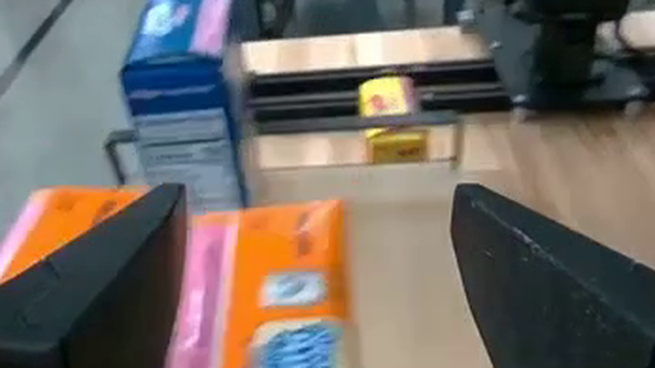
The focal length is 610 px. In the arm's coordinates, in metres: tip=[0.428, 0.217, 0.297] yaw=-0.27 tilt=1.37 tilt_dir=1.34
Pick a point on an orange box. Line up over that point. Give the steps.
Orange box: at (268, 327)
Going straight down, the gripper lands at: (348, 331)
Gap right in the image: about -0.016 m
Gap up in the image: about 0.003 m
Image right, in the arm's axes = (cos(yaw), sin(yaw)) = (cos(-0.27), sin(-0.27)) = (0.964, -0.267)
Image up, in the arm's axes = (-sin(yaw), cos(yaw)) = (0.267, 0.964)
Move = gap right * image right + gap up * image up = -0.016 * (0.964, -0.267) + 0.003 * (0.267, 0.964) = (-0.015, 0.007) m
Goal = tip + move = (0.428, 0.217) + (-0.015, 0.007) = (0.413, 0.224) m
Distance to move = sqrt((-0.015)^2 + 0.007^2) = 0.017 m
Already lined up (within 0.02 m)? 0.017 < 0.02, so yes
